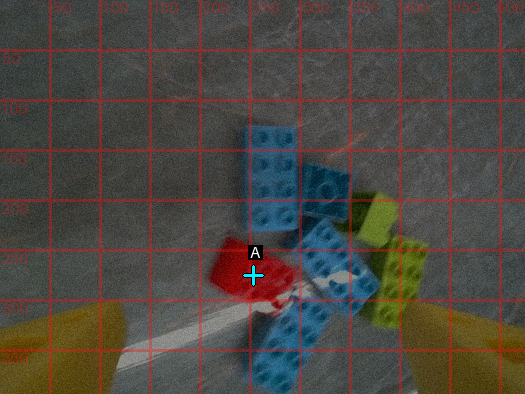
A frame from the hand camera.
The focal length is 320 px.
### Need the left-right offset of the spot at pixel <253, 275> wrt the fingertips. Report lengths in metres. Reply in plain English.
Around 0.006 m left.

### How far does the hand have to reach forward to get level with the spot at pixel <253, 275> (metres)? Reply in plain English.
Close to 0.085 m.

